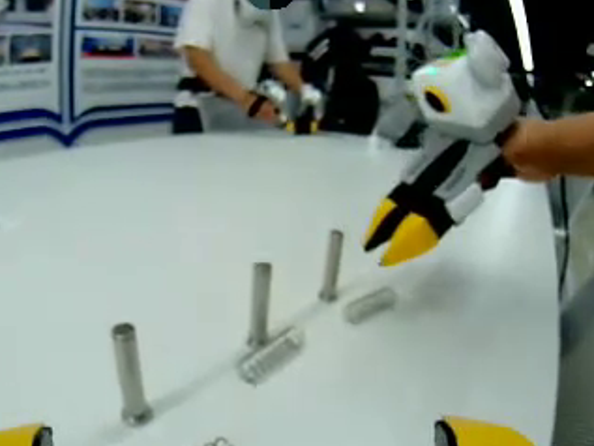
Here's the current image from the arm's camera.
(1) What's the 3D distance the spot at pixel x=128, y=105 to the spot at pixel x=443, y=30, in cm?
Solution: 279
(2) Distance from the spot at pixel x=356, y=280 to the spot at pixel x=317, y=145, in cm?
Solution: 97
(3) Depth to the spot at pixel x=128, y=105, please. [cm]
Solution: 229
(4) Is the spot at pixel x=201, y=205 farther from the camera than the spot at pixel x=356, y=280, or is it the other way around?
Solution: spot at pixel x=201, y=205
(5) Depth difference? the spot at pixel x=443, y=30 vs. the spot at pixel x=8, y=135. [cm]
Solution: 150
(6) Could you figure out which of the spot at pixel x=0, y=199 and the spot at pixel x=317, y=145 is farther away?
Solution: spot at pixel x=317, y=145
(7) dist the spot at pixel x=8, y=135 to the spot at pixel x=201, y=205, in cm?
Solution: 185
